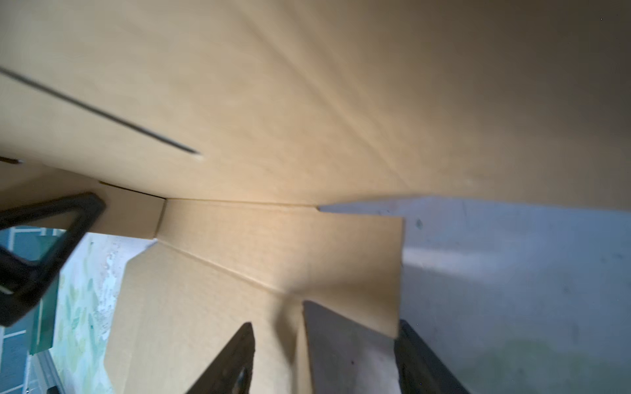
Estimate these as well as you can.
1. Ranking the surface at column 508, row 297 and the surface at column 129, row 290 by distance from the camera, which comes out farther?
surface at column 129, row 290
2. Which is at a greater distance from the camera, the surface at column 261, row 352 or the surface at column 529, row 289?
surface at column 261, row 352
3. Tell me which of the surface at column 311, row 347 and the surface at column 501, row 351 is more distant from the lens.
surface at column 311, row 347
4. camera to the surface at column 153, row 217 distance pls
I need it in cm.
21.6
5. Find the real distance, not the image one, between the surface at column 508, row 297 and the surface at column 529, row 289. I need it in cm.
0.7
